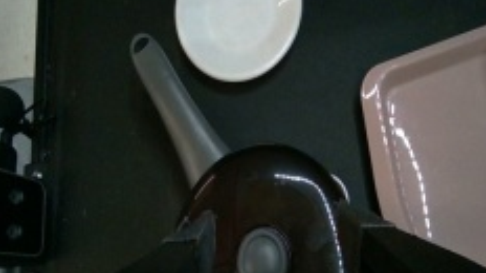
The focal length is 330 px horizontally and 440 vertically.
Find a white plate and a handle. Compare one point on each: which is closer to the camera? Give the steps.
White plate: at (239, 1), depth ≈ 27.7 cm
Handle: at (200, 145), depth ≈ 22.4 cm
Comparison: 22.4 < 27.7
Closer: handle
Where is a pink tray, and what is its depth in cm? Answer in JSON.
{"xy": [449, 158], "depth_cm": 23.8}
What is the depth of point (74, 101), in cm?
27.8
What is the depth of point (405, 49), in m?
0.261
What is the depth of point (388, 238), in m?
0.106
